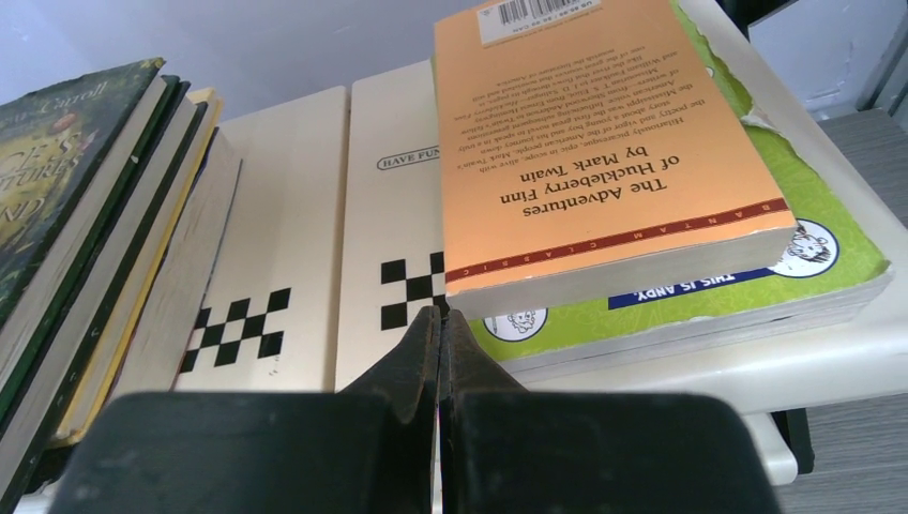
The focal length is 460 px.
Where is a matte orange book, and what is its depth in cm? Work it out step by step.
Location: (613, 195)
Edge pixels: (442, 167), (739, 120)
Size in the image = √((739 − 442)² + (167 − 120)²) = 301 px
True size ≈ 10.4 cm
Depth = focal length × true size ÷ size in the image = 460 × 10.4 ÷ 301 = 15.9 cm
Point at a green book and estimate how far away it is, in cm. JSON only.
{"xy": [805, 293], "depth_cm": 13.7}
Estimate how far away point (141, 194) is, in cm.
21.8
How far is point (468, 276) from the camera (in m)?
0.154
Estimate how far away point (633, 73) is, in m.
0.179
